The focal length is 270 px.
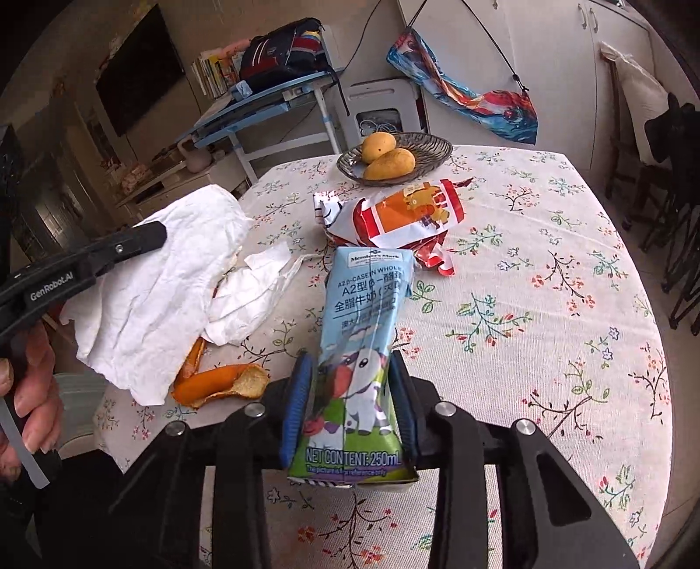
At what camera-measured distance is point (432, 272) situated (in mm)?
194

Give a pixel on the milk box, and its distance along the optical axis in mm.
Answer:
(365, 333), 107 mm

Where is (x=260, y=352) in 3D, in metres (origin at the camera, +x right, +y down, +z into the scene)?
(-0.066, 0.043, 0.187)

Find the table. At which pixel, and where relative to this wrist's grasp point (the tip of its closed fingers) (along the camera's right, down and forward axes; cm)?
(547, 272), offset (14.6, -5.3, 3.1)

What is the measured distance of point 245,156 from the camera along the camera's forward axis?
1.350 metres

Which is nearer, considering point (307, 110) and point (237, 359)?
point (237, 359)

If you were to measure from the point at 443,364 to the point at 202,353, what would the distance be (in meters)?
0.181

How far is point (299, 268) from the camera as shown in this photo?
0.781ft

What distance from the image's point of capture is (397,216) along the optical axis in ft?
0.636

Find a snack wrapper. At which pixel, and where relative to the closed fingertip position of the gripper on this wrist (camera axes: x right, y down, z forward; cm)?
(407, 215), offset (4.2, -9.5, 6.2)

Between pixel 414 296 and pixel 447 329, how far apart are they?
0.119 ft

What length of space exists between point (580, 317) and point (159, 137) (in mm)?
2574

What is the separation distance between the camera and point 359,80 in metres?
1.029

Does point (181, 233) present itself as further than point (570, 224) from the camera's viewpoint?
No

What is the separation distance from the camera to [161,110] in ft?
4.327

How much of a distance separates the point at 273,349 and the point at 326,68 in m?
1.123

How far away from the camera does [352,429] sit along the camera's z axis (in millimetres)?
78

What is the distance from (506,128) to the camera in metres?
0.775

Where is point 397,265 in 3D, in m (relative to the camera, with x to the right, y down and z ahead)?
(0.023, -0.014, 0.127)

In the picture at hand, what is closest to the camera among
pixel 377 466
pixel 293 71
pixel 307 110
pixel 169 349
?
pixel 377 466
